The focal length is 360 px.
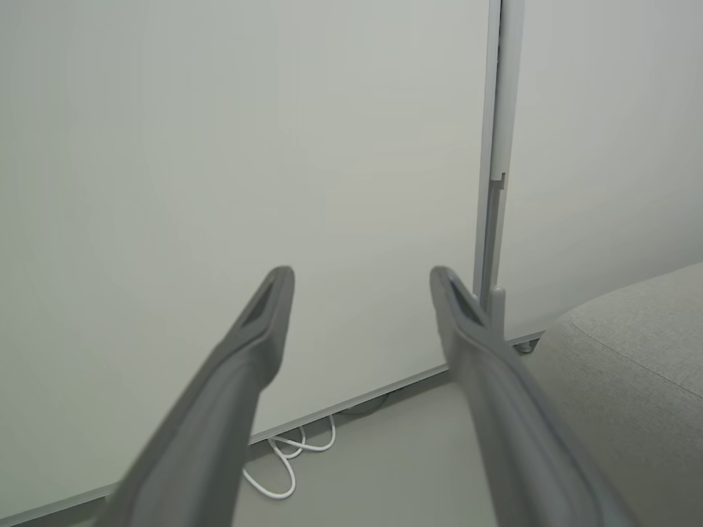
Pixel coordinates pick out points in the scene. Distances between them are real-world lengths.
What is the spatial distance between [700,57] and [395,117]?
3.045ft

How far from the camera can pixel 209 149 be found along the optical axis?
1.652 ft

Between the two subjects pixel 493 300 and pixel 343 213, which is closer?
pixel 343 213

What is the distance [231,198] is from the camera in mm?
537

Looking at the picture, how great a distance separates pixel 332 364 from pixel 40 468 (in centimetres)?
48.1

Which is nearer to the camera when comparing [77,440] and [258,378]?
[258,378]

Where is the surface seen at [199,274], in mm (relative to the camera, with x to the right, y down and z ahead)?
(-229, 15, 555)

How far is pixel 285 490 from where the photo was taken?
659 millimetres

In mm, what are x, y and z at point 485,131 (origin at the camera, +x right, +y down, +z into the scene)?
(259, -255, 663)

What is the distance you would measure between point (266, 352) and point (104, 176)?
1.660 feet

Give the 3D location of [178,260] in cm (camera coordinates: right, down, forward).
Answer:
(-25.3, -0.6, 53.7)

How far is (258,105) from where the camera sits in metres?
0.508

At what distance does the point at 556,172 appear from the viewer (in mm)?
765

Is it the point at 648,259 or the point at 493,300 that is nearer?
the point at 493,300

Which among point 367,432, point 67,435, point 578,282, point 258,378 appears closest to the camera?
point 258,378

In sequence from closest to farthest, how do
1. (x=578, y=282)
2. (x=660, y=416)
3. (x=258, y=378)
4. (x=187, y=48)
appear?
(x=258, y=378), (x=660, y=416), (x=187, y=48), (x=578, y=282)

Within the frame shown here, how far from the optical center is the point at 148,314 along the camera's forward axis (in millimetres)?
546

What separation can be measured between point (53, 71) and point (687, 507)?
0.848 meters

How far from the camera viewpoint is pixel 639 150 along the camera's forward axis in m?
0.849

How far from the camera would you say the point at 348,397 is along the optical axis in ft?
2.448

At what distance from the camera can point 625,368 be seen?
0.409m

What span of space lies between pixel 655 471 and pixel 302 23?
2.327 feet

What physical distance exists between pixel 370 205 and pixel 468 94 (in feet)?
0.884
